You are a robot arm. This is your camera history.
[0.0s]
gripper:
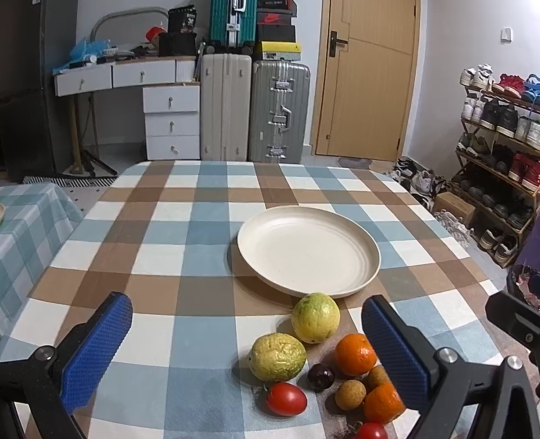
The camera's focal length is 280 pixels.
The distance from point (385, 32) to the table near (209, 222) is 2.80 m.
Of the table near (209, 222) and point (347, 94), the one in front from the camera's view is the table near (209, 222).
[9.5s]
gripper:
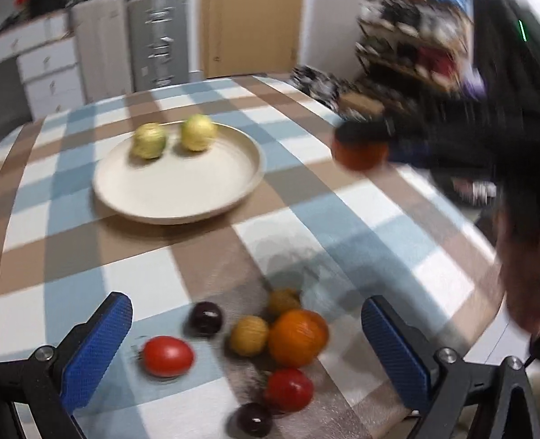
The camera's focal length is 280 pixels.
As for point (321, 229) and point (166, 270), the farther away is point (321, 229).
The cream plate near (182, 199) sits 0.32 m from the camera.
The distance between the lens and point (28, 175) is 0.33 m.
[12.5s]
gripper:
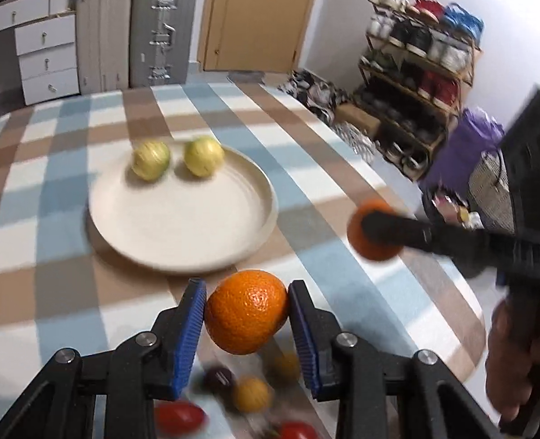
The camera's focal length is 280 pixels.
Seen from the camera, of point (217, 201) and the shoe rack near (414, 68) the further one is the shoe rack near (414, 68).
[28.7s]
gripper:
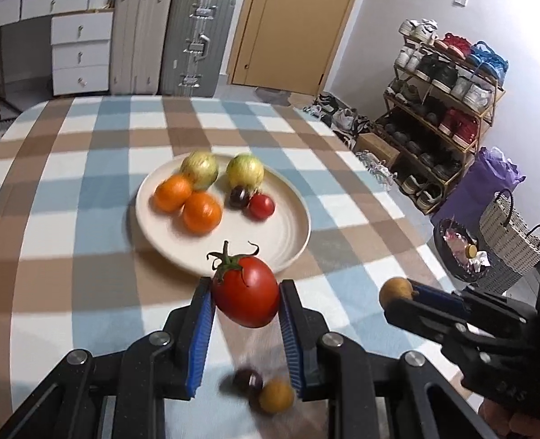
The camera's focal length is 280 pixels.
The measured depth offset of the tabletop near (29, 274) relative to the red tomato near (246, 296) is 0.11 m.
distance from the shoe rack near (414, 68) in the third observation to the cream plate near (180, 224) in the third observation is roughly 1.78 m
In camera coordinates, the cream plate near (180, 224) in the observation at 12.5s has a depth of 0.31 m.
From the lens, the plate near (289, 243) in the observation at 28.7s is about 0.35 m away.
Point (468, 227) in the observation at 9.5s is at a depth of 0.34 m.
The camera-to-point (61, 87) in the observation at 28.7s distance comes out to 1.34 m.
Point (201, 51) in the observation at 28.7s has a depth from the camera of 1.61 m.
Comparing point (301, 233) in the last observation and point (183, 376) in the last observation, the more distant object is point (301, 233) in the last observation.
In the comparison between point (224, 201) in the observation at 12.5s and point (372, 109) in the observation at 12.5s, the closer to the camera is point (224, 201) in the observation at 12.5s.
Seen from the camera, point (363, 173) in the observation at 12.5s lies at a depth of 0.49 m.
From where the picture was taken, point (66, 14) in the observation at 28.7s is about 1.00 m away.
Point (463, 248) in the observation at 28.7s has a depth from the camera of 0.80 m.
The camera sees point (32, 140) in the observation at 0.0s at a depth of 1.55 m.
